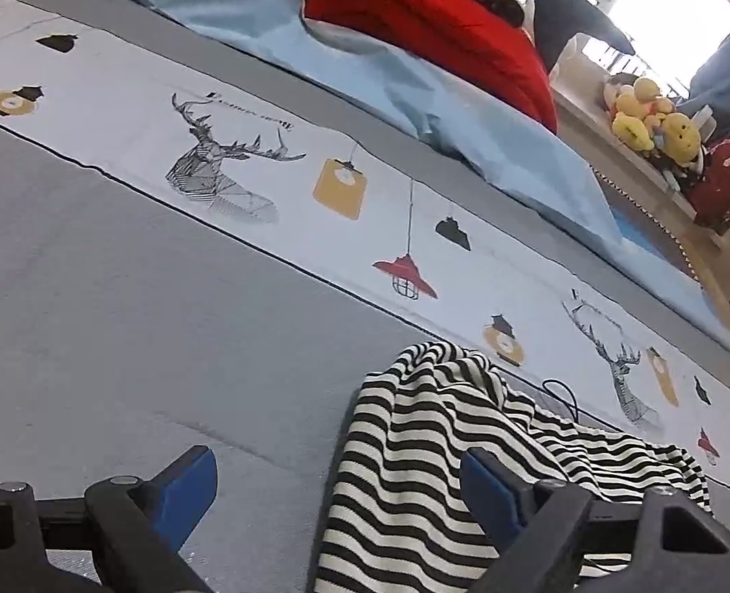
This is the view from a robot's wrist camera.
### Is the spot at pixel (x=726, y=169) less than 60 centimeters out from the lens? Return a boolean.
false

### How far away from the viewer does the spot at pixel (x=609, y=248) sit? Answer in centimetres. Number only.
96.1

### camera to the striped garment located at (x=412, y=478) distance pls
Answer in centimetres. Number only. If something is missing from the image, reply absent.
31.8

